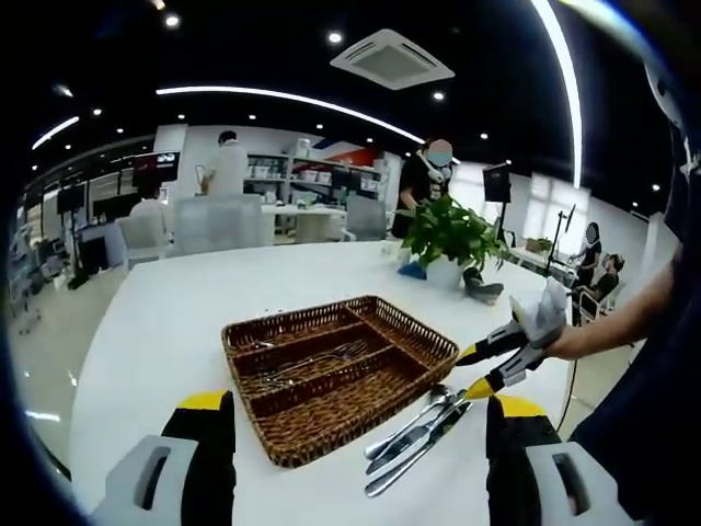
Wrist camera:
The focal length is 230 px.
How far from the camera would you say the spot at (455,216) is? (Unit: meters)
0.686 m.

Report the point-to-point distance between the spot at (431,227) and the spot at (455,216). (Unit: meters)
0.089 m.

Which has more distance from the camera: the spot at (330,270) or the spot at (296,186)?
The spot at (296,186).

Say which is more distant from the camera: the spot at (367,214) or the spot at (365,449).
The spot at (367,214).

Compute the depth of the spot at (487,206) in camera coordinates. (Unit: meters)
4.317 m.

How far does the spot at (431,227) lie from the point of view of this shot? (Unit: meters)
0.722 m.

